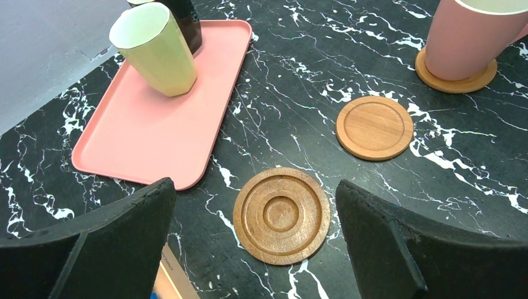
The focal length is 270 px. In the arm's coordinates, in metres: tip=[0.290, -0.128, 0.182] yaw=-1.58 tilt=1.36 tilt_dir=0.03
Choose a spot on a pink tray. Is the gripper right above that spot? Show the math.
Pink tray: pixel (147, 139)
Going straight down, the gripper lands at: (285, 237)
Offset right in the image ≈ -0.195 m
Offset up in the image ≈ 0.146 m
Image right, in the arm's axes = (cos(yaw), sin(yaw)) = (cos(-1.58), sin(-1.58)) = (-0.009, -1.000)
Image up, in the arm's axes = (-sin(yaw), cos(yaw)) = (1.000, -0.009)
Move = offset right × image right + offset up × image up = -0.195 × (-0.009, -1.000) + 0.146 × (1.000, -0.009) = (0.148, 0.194) m
Target = tip + move = (0.290, -0.128) + (0.148, 0.194) = (0.438, 0.066) m
Distance to move = √(0.148² + 0.194²) = 0.244 m
Lined up (within 0.02 m)? 0.244 ≥ 0.02, so no
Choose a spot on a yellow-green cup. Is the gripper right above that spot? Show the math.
Yellow-green cup: pixel (146, 37)
Going straight down, the gripper lands at: (285, 237)
Offset right in the image ≈ -0.147 m
Offset up in the image ≈ 0.220 m
Image right, in the arm's axes = (cos(yaw), sin(yaw)) = (cos(-1.58), sin(-1.58)) = (-0.009, -1.000)
Image up, in the arm's axes = (-sin(yaw), cos(yaw)) = (1.000, -0.009)
Move = offset right × image right + offset up × image up = -0.147 × (-0.009, -1.000) + 0.220 × (1.000, -0.009) = (0.221, 0.145) m
Target = tip + move = (0.290, -0.128) + (0.221, 0.145) = (0.511, 0.017) m
Distance to move = √(0.221² + 0.145²) = 0.264 m
Lined up (within 0.02 m)? 0.264 ≥ 0.02, so no
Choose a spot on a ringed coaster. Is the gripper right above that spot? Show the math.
Ringed coaster: pixel (461, 86)
Going straight down, the gripper lands at: (285, 237)
Offset right in the image ≈ 0.224 m
Offset up in the image ≈ 0.167 m
Image right, in the arm's axes = (cos(yaw), sin(yaw)) = (cos(-1.58), sin(-1.58)) = (-0.009, -1.000)
Image up, in the arm's axes = (-sin(yaw), cos(yaw)) = (1.000, -0.009)
Move = offset right × image right + offset up × image up = 0.224 × (-0.009, -1.000) + 0.167 × (1.000, -0.009) = (0.165, -0.226) m
Target = tip + move = (0.290, -0.128) + (0.165, -0.226) = (0.455, -0.354) m
Distance to move = √(0.165² + (-0.226)²) = 0.280 m
Lined up (within 0.02 m)? 0.280 ≥ 0.02, so no
